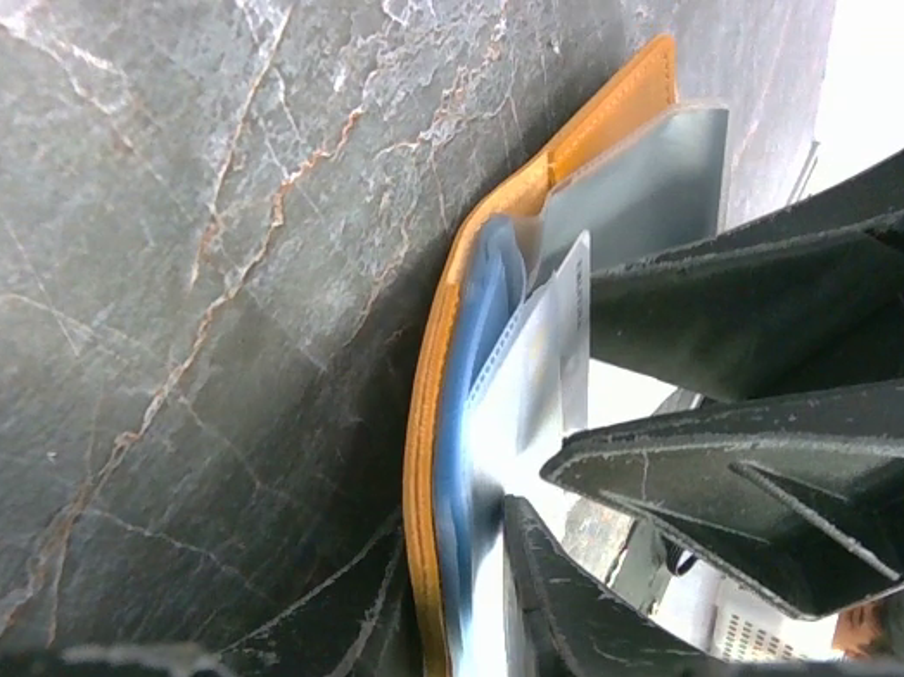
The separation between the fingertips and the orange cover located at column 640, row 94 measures 11.9 cm.
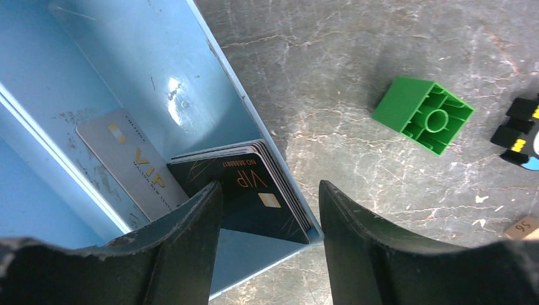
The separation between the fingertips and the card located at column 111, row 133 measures 8.9 cm.
